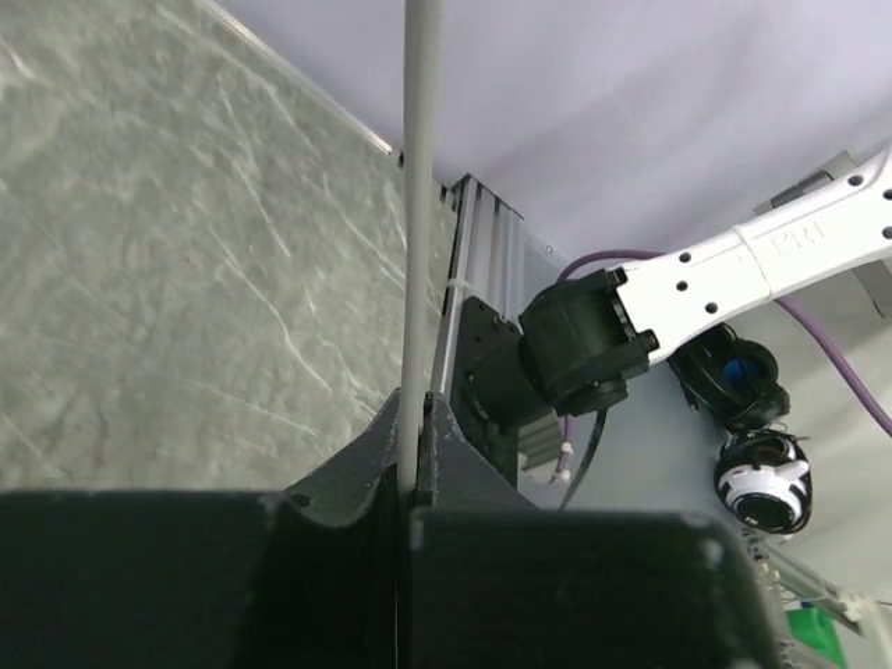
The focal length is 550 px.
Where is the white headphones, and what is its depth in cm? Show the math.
Position in the image: (763, 470)
Opposite edges: (763, 429), (763, 530)
Span in pixels = 530 - 429 = 101 px
Actual span: about 12.4 cm
Depth = focal length * actual span / span in pixels = 550 * 12.4 / 101 = 67.5 cm
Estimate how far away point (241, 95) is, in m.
0.43
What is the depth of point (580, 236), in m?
0.68
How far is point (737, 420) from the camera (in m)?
0.75
